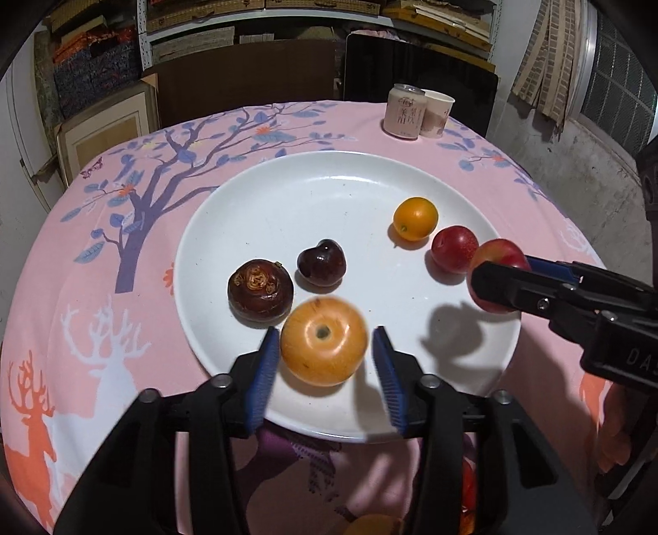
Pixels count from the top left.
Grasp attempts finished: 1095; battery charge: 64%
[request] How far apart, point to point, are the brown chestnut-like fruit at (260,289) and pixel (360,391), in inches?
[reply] approx 3.3 inches
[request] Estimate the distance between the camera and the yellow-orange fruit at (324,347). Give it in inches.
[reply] 4.3 inches or so.
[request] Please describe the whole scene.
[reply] A round table with a pink patterned cloth holds a large white plate with several small fruits on it. Black gripper jaws reach in from the bottom and another black gripper comes in from the right. Behind the table are shelves, leaning boards and a window with a curtain.
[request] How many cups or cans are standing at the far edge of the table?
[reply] Two
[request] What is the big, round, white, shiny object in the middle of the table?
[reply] A plate
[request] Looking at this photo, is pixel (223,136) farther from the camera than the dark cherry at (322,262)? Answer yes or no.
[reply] yes
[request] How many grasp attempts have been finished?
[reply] 1095 grasp attempts
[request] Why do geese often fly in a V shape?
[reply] Flying in a V lets each goose save energy by using the lift from the bird in front.
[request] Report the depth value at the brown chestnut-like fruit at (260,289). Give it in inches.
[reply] I'd say 5.7 inches.
